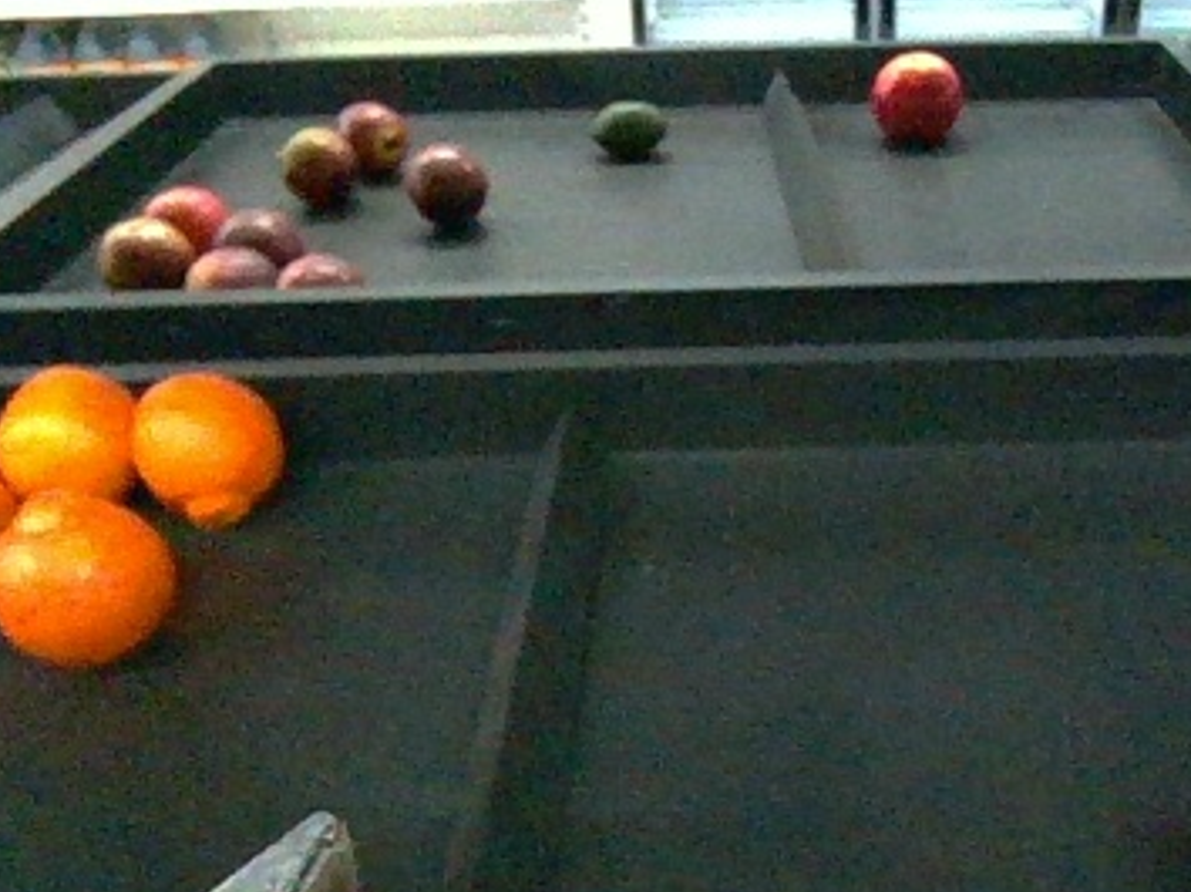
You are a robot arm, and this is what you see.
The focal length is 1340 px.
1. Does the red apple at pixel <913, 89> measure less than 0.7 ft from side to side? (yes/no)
yes
